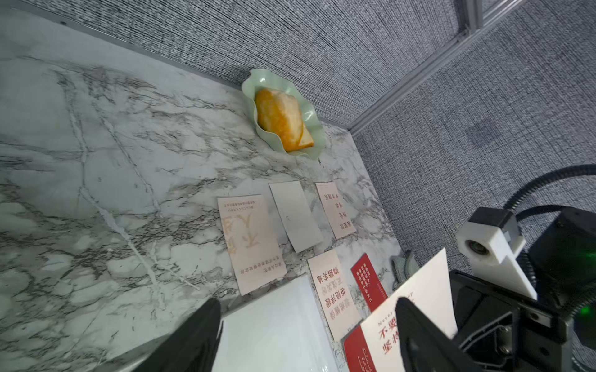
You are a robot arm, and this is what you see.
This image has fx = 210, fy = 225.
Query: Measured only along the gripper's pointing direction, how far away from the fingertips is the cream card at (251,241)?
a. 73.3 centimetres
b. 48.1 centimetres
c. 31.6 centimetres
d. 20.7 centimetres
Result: d.
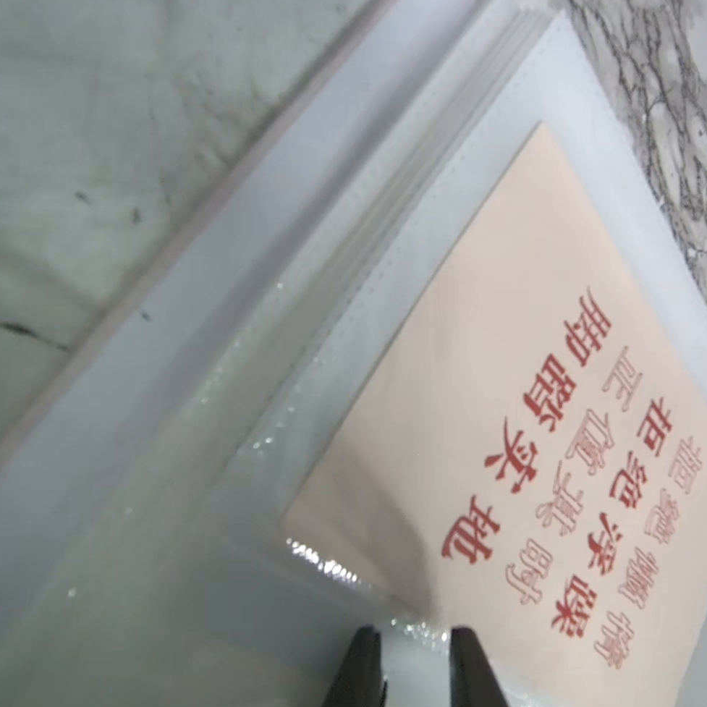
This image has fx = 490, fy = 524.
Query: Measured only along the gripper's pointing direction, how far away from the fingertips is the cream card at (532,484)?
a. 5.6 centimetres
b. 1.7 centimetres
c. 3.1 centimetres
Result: c.
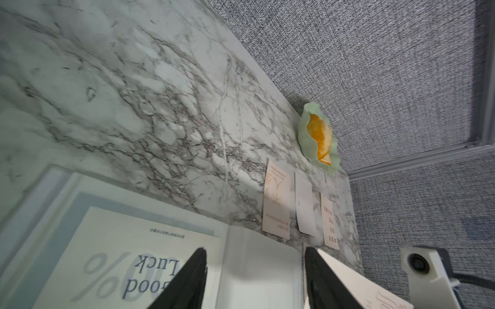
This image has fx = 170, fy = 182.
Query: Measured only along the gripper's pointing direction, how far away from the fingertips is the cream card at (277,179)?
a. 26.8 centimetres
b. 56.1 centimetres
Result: a.
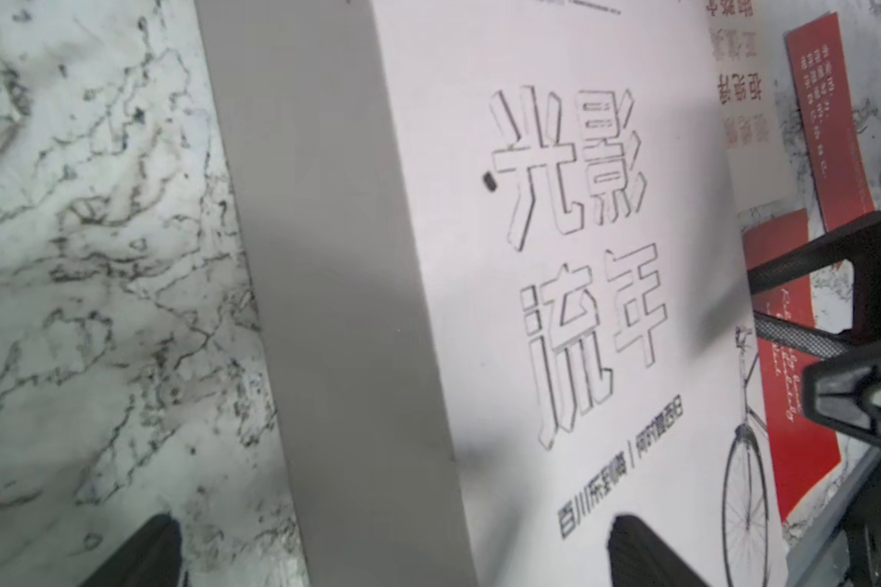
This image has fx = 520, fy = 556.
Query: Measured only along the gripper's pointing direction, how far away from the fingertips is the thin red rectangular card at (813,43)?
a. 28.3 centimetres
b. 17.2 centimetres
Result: a.
